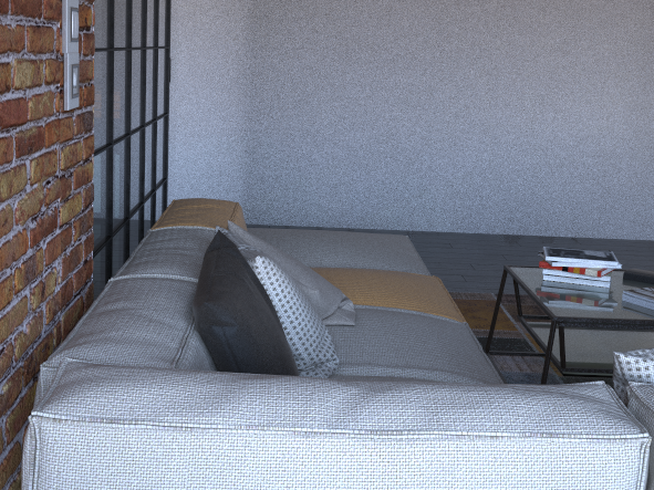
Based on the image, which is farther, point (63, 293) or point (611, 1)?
point (611, 1)

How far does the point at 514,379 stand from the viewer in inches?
150

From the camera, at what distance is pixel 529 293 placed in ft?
11.5

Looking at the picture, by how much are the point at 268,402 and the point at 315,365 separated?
0.93 m

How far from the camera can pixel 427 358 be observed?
8.94 feet

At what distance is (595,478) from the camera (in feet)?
5.30

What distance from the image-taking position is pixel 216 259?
2.39m

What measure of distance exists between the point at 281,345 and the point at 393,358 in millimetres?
503

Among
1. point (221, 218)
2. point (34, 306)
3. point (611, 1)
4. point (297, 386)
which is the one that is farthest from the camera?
point (611, 1)

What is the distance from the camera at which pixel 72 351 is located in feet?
6.21

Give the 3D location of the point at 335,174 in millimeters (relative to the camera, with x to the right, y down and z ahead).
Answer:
(61, -487, 6732)

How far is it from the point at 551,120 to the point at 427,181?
944 mm

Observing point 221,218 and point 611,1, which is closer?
point 221,218

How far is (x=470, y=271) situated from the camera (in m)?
5.66

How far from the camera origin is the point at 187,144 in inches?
262

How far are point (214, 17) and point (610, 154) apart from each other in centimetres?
286

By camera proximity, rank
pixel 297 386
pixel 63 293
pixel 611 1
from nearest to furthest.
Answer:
pixel 297 386
pixel 63 293
pixel 611 1

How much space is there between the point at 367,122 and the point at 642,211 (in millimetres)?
2022

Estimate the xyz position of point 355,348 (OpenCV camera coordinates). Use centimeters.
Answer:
(8, 29, 274)

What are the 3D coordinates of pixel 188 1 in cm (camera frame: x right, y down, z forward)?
(-92, -162, 647)

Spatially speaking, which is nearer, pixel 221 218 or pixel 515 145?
pixel 221 218

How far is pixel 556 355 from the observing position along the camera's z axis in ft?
11.5

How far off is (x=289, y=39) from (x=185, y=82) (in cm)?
76
